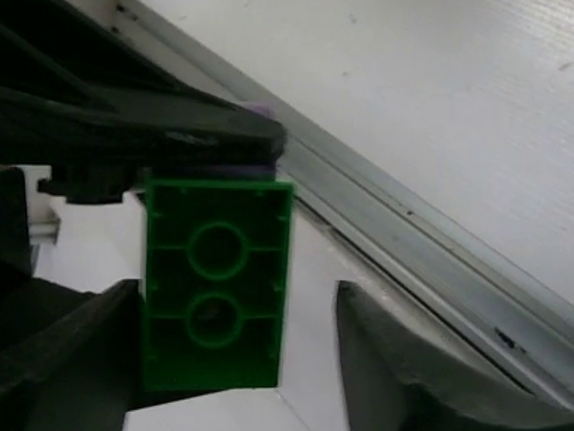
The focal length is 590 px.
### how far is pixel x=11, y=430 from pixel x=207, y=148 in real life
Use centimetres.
Approximately 6 centimetres.

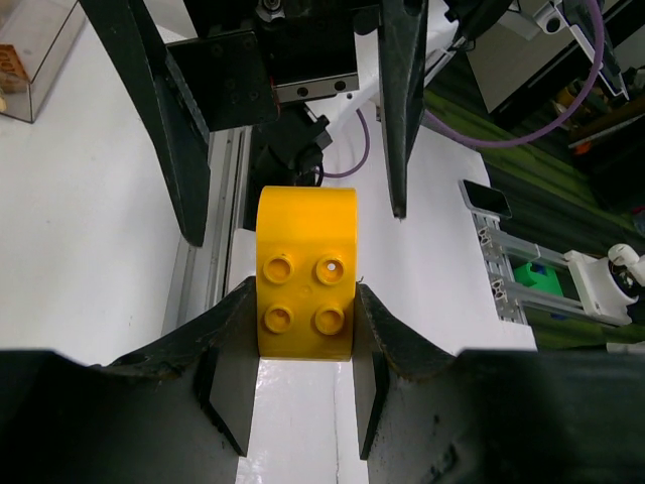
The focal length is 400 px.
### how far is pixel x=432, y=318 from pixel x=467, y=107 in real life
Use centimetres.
Approximately 299 centimetres.

